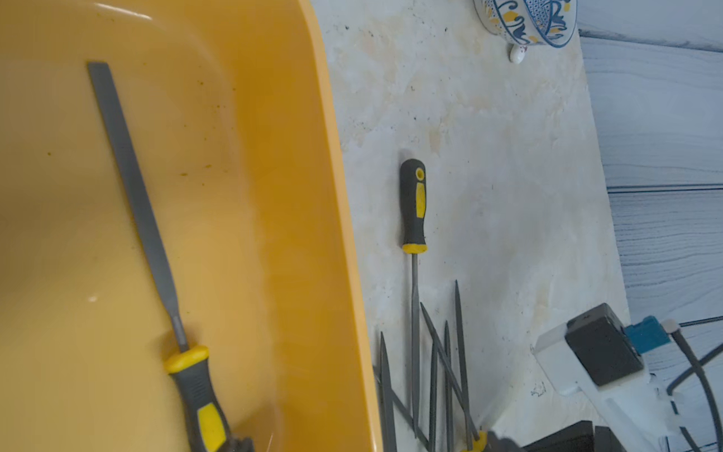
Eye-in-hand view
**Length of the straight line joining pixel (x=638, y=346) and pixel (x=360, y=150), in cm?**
About 18.0 centimeters

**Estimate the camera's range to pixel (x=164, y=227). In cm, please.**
About 15.8 centimeters

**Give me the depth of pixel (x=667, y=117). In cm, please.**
About 53.2 centimeters

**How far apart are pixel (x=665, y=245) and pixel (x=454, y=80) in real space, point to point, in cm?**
About 49.4 centimeters

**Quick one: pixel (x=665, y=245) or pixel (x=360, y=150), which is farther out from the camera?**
Pixel (x=665, y=245)

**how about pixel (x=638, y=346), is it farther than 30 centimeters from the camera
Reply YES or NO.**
NO

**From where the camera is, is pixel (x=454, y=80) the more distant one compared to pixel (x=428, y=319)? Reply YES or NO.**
YES

